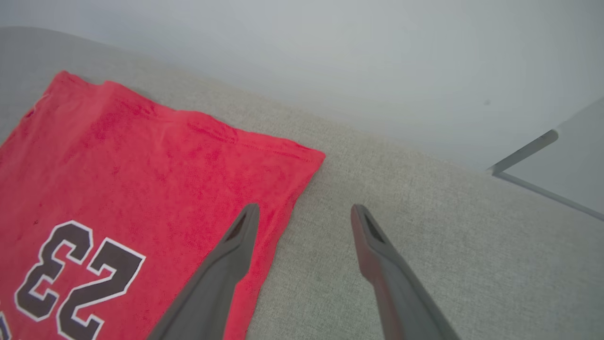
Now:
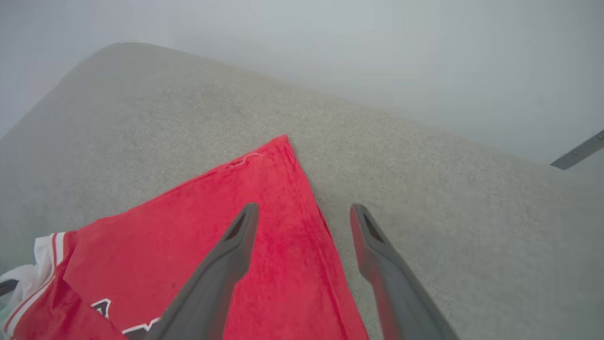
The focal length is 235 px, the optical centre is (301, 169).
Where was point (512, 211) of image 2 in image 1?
[427, 232]
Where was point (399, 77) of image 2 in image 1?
[330, 71]
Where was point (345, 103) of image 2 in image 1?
[260, 104]
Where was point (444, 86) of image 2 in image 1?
[375, 83]
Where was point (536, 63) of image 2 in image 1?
[465, 62]
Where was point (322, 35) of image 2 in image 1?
[240, 19]
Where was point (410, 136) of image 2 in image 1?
[328, 145]
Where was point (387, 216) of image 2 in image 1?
[289, 247]
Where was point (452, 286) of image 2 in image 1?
[356, 328]
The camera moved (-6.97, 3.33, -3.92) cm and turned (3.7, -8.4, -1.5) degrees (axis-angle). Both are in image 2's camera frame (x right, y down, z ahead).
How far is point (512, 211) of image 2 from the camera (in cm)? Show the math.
In image 1: (427, 232)
Lens distortion: small
With the camera's turn undone = (427, 232) rotated by (-3.7, 8.4, 1.5) degrees = (477, 260)
Shift in y = 260 - 211 = 49 px
Pixels from centre = 260 - 169 = 91 px
Depth = (focal length * move down - pixels from centre * move ahead) / shift = (235 * 3.33 - 91 * (-3.92)) / 49 = (782.55 - (-356.72)) / 49 = 1139.27 / 49 = 23.3 cm
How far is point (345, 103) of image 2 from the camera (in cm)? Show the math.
In image 1: (260, 104)
Lens distortion: small
With the camera's turn undone = (260, 104) rotated by (-3.7, 8.4, 1.5) degrees = (297, 120)
Shift in x = 297 - 345 = -48 px
Pixels from centre = 297 - 301 = -4 px
Depth = (focal length * move right - pixels from centre * move ahead) / shift = (235 * (-6.97) - (-4) * (-3.92)) / (-48) = (-1637.95 - 15.68) / (-48) = -1653.63 / (-48) = 34.5 cm
